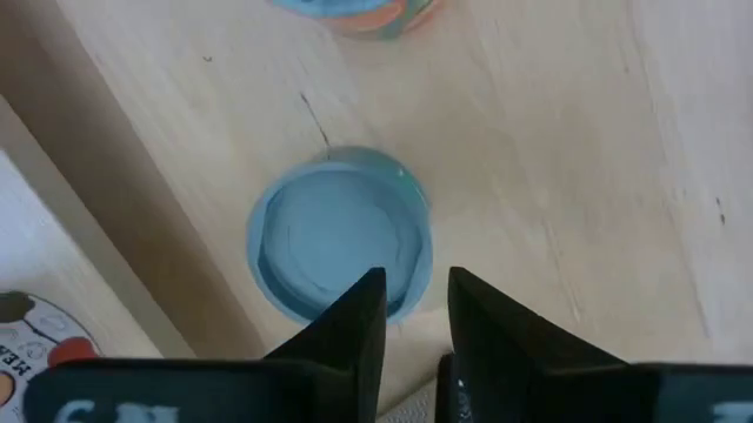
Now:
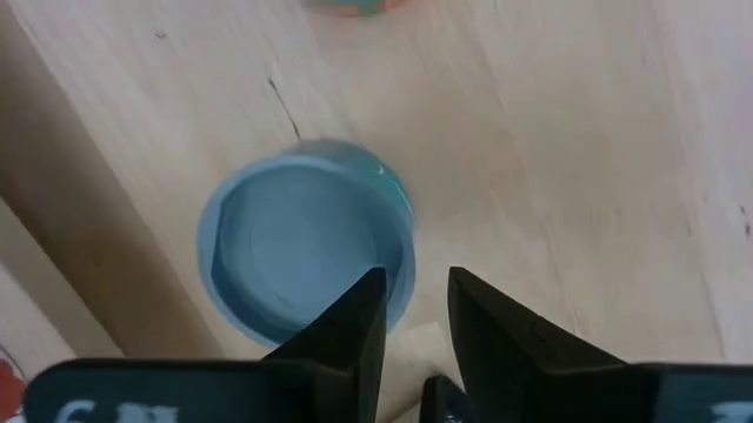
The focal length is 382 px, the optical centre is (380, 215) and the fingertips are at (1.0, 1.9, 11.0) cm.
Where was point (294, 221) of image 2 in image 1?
[327, 218]
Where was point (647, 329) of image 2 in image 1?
[637, 308]
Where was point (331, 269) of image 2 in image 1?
[361, 257]
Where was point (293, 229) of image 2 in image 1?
[326, 225]
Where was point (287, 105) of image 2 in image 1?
[317, 116]
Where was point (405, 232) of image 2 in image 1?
[422, 225]
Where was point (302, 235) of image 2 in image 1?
[334, 230]
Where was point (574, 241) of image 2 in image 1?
[570, 230]
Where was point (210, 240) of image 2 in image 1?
[260, 241]
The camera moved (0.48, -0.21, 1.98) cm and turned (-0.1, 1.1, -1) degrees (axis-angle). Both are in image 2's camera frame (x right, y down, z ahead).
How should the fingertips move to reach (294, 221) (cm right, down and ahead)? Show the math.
Match in image 1: (327, 218)
Lens distortion: small
Without the rotation = (327, 218) rotated by (0.1, -1.1, 1) degrees = (319, 216)
Parallax in x = 319 - 294 = 25 px
Pixels from centre = 319 - 380 = -61 px
Depth = (focal length * move right - pixels from centre * move ahead) / parallax = (382 * 0.48 - (-61) * 1.98) / 25 = (183.36 - (-120.78)) / 25 = 304.14 / 25 = 12.2 cm
Right of the camera = (x - centre x) * depth / focal length = (294 - 380) * 12.2 / 382 = -2.7 cm
Down from the camera = (y - centre y) * depth / focal length = (221 - 215) * 12.2 / 382 = 0.2 cm
From the fingertips = (right, down, depth) - fingertips = (-2.7, 0.2, 12.2) - (1.0, 1.9, 11.0) = (-3.7, -1.7, 1.2) cm
Would closing now pinch that exact spot? no
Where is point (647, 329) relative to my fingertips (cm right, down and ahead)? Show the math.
Match in image 1: (637, 308)
Lens distortion: small
Without the rotation = (637, 308) rotated by (0.1, -1.1, 1) degrees = (625, 310)
Parallax in x = 625 - 647 = -22 px
Pixels from centre = 625 - 380 = 245 px
Depth = (focal length * move right - pixels from centre * move ahead) / parallax = (382 * 0.48 - 245 * 1.98) / (-22) = (183.36 - 485.1) / (-22) = -301.74 / (-22) = 13.7 cm
Right of the camera ≈ 9.7 cm
Down from the camera ≈ 4.2 cm
From the fingertips = (right, down, depth) - fingertips = (9.7, 4.2, 13.7) - (1.0, 1.9, 11.0) = (8.7, 2.3, 2.7) cm
Would closing now pinch that exact spot? no
